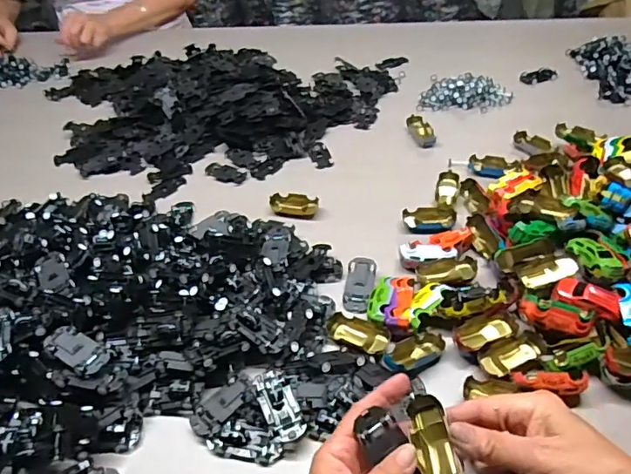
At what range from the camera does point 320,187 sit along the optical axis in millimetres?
687

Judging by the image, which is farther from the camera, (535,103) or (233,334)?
(535,103)

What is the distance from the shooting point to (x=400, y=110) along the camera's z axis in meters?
0.82

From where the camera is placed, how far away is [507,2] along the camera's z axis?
6.401ft

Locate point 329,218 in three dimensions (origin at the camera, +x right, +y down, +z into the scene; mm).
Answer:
(17, -24, 640)

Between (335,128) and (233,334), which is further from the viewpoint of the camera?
(335,128)

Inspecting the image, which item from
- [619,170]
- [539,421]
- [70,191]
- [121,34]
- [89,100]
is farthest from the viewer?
[121,34]

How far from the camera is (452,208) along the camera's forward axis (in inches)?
24.73

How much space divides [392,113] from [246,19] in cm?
185.8

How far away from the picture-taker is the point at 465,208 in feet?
2.10

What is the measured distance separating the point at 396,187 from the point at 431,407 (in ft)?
1.23

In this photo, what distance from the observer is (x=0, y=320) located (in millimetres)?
465

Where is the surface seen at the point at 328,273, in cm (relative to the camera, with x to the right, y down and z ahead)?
(1.4, 4.1, 56.2)

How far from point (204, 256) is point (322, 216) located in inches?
6.44

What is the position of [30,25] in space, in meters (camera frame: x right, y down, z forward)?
(-1.273, -0.943, 2.216)

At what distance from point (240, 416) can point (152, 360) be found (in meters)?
0.10

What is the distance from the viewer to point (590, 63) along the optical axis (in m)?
0.86

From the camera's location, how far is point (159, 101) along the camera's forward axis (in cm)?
78.8

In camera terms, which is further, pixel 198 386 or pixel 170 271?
pixel 170 271

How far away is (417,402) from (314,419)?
106 millimetres

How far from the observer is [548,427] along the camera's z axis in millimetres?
318

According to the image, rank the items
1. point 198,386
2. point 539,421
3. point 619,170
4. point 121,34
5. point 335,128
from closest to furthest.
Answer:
point 539,421
point 198,386
point 619,170
point 335,128
point 121,34

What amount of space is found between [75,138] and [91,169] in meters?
0.11
